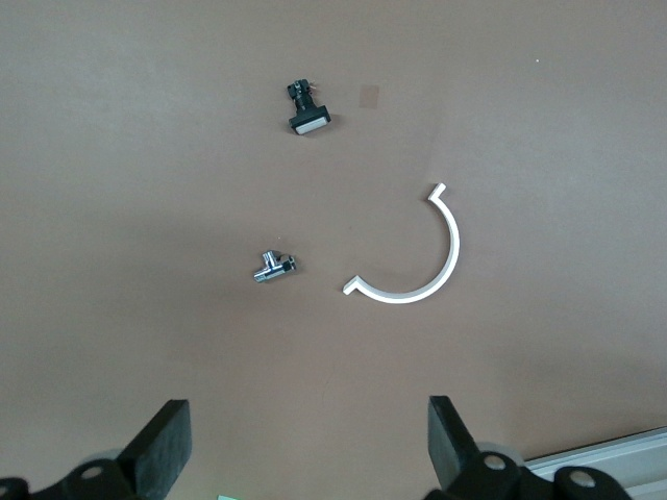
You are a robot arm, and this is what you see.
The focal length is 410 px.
the point at (x=490, y=133) camera range ... 21 in
lens-to-point at (x=324, y=149) distance ... 21 in
the point at (x=421, y=84) observed depth ... 21 in
